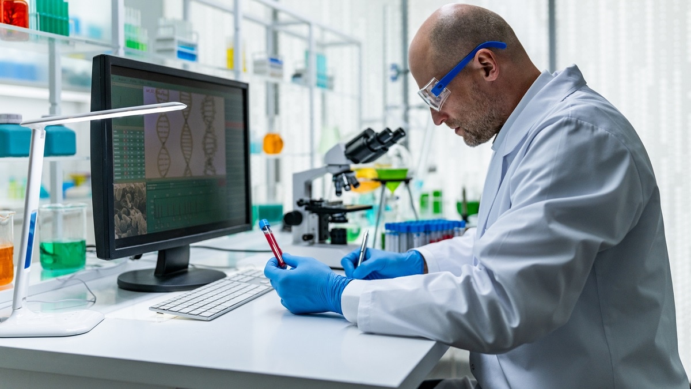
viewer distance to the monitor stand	1.61 meters.
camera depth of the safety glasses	1.51 meters.
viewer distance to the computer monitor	1.54 meters.
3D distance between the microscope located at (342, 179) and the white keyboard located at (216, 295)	0.59 meters.
